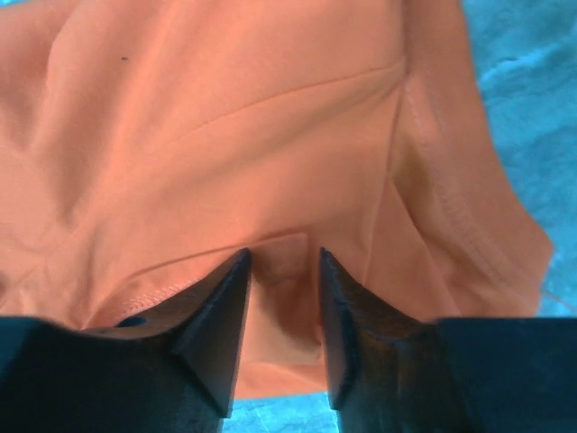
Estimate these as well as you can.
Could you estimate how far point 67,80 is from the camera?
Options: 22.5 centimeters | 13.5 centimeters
13.5 centimeters

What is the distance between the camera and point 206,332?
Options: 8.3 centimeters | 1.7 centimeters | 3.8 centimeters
8.3 centimeters

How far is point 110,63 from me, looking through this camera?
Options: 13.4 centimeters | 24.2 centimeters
13.4 centimeters

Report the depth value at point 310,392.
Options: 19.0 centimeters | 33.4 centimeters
19.0 centimeters

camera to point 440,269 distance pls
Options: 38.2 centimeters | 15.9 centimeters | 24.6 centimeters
15.9 centimeters

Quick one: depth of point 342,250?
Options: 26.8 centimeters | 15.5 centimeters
15.5 centimeters

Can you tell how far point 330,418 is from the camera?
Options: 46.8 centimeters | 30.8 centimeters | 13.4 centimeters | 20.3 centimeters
20.3 centimeters

